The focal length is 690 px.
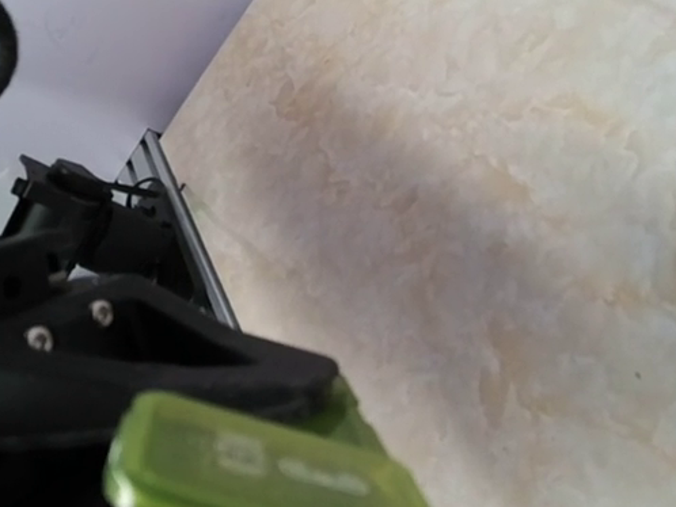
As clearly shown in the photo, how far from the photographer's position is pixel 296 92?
53.5 centimetres

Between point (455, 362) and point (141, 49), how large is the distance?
533 millimetres

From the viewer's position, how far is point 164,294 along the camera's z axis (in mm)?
170

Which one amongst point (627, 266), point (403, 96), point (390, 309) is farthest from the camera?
point (403, 96)

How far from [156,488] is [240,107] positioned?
1.820 feet

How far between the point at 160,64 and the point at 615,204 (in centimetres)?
56.0

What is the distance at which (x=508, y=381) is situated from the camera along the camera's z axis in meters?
0.297

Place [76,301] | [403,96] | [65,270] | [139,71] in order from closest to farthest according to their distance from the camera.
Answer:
[76,301] → [65,270] → [403,96] → [139,71]

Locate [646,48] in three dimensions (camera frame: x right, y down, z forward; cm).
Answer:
(14.6, -9.6, 30.6)

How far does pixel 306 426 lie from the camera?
0.120 meters

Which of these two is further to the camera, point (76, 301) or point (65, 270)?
point (65, 270)

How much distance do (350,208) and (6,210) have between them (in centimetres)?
24.9

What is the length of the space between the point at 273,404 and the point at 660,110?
0.804 feet

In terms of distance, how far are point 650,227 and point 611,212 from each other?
0.021 metres

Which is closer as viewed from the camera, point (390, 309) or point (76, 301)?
point (76, 301)

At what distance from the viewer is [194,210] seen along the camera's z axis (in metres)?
0.589

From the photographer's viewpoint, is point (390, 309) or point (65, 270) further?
point (390, 309)

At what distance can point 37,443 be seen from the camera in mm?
125

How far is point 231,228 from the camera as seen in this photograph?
52.8cm

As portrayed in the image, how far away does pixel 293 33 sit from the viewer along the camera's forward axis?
0.579m

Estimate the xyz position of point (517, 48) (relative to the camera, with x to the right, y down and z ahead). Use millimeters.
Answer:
(100, -113, 370)

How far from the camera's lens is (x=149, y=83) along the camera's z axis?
2.385 feet

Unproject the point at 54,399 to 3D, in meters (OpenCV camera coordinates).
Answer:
(-0.053, 0.028, 0.123)
